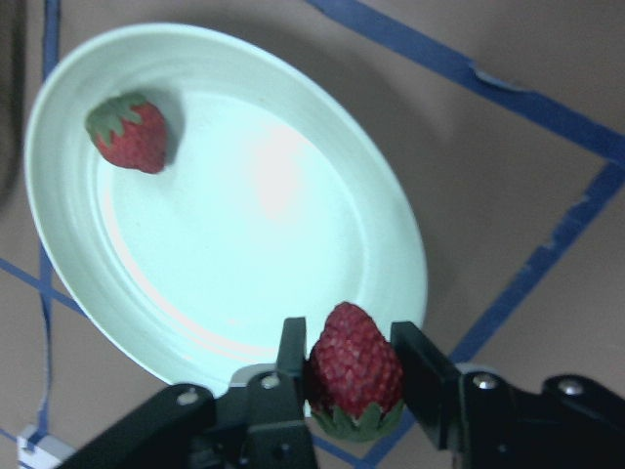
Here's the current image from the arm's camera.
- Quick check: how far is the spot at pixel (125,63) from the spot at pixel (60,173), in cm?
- Close to 8.0cm.
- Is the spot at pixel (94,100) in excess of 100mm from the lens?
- Yes.
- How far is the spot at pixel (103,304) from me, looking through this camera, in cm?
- The depth is 27.0cm.
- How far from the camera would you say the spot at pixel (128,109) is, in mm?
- Approximately 199mm.
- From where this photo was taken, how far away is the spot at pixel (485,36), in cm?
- Its depth is about 16.3cm.
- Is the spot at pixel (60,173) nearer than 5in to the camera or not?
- No.
